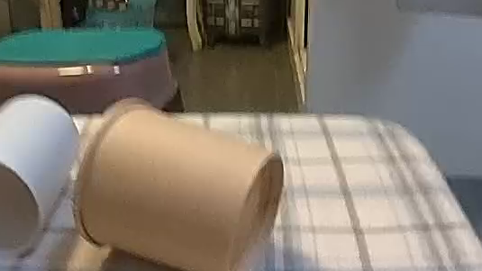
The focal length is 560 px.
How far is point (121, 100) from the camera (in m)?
0.825
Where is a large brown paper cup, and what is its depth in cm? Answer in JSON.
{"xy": [184, 195], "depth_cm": 26.7}
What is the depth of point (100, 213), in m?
0.285
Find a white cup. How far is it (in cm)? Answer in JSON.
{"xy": [13, 167], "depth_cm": 29.8}
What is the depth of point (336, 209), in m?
0.359
